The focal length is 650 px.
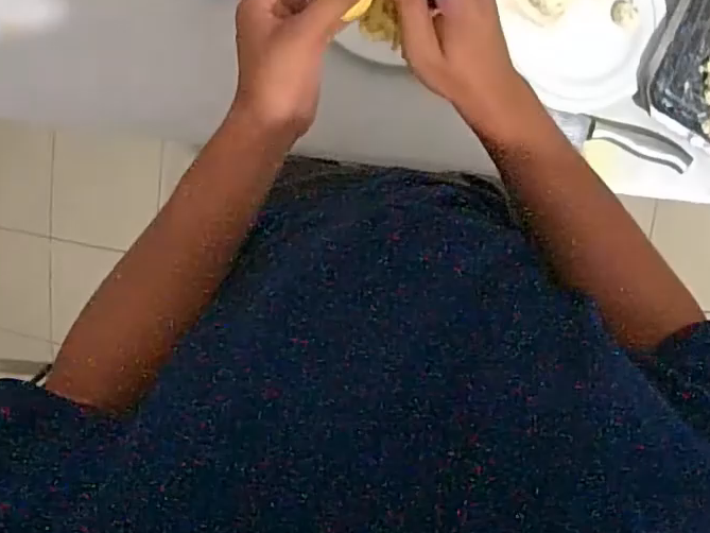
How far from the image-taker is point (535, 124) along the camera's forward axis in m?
0.448

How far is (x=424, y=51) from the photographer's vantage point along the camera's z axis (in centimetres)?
42.3

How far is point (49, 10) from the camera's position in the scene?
0.711 m

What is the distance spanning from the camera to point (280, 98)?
42.9 cm

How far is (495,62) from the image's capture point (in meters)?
0.438

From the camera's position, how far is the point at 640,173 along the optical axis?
71.1cm

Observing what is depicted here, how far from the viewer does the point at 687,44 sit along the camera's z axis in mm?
688

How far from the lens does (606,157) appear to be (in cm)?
71.5

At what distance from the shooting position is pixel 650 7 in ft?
2.187
